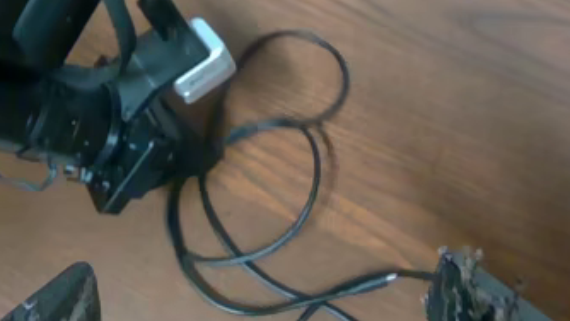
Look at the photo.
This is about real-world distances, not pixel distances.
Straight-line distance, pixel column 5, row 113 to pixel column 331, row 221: 24.7 cm.
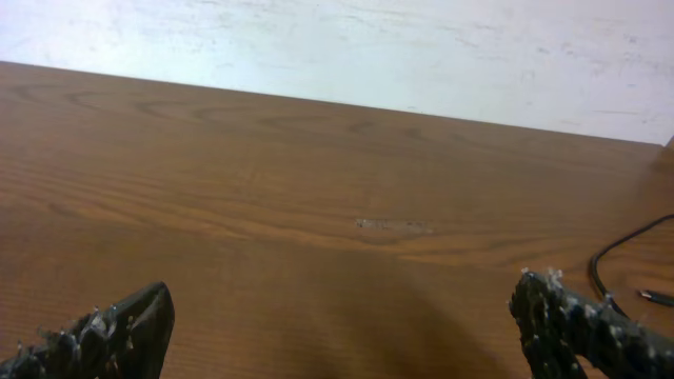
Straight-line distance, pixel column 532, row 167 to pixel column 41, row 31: 82.4 cm.
